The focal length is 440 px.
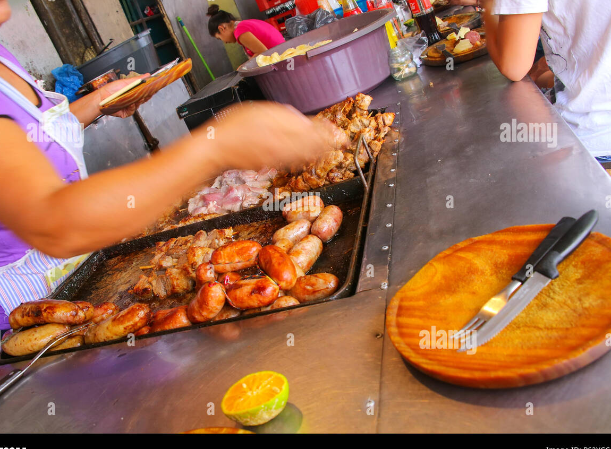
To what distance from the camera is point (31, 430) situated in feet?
4.92

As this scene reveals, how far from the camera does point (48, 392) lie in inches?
65.6

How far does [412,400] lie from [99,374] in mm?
1199

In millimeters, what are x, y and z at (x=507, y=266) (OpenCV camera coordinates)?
(599, 126, 1331)

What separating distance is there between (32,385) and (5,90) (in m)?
1.39

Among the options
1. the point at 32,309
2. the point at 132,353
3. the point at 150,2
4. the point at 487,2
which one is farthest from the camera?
the point at 150,2

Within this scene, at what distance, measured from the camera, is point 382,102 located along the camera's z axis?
11.7 ft

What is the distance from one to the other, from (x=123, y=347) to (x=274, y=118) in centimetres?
110

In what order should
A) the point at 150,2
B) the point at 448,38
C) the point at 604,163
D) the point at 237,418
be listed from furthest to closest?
the point at 150,2, the point at 448,38, the point at 604,163, the point at 237,418

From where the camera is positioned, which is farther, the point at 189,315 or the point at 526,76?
the point at 526,76

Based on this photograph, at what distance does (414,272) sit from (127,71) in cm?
531

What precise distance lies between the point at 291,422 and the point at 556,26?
2.50 m

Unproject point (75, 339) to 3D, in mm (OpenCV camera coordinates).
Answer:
(-1097, 552, 2069)

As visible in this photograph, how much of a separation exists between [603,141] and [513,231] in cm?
150

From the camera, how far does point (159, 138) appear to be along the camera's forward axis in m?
6.33

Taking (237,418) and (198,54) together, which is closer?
(237,418)

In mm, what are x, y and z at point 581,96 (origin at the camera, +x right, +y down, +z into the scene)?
(1517, -702, 2488)

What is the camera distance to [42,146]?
2340 millimetres

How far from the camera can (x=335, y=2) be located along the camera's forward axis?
5851mm

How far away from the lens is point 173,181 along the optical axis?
1477mm

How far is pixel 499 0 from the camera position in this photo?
2.33 meters

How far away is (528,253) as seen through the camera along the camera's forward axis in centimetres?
133

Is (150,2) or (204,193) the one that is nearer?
(204,193)
